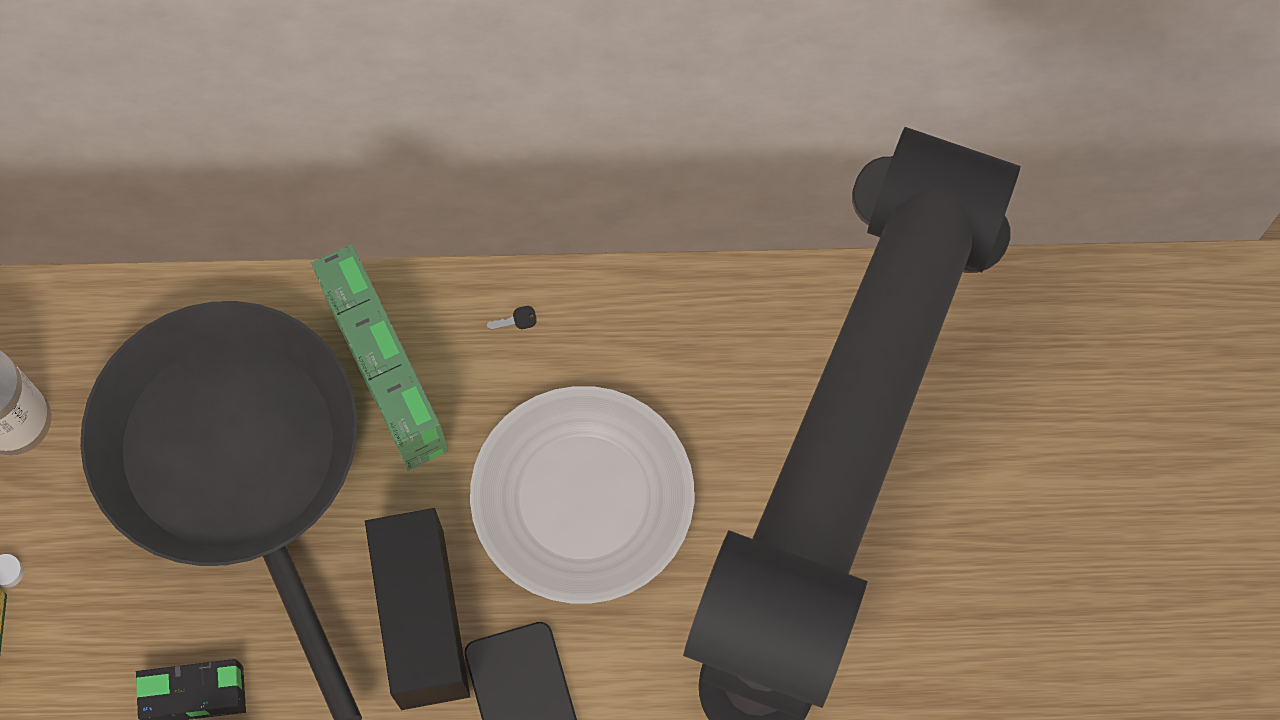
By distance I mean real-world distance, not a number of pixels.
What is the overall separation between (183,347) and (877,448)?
85.3cm

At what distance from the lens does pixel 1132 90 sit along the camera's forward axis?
2017 mm

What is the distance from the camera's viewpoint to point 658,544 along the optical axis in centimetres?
179.2

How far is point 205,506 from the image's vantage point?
181.2cm

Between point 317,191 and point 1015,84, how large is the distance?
744 mm

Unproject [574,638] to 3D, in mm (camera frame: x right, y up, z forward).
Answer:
(-56, -240, 1779)

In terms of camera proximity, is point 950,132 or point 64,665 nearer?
point 64,665

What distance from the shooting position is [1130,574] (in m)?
1.798

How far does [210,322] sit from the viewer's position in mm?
1840

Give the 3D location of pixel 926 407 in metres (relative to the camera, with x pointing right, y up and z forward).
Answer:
(0.256, -0.042, 1.846)

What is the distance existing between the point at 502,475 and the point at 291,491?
0.186 m

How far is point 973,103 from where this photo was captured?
2037 mm

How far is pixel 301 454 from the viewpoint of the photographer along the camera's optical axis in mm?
1827

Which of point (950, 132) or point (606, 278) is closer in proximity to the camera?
point (606, 278)

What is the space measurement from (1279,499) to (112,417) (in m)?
1.031

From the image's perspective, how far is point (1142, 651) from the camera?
177.7cm

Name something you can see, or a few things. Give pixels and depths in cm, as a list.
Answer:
- box (191, 691): 172.8 cm
- key (516, 319): 186.8 cm

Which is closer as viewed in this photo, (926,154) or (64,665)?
(926,154)
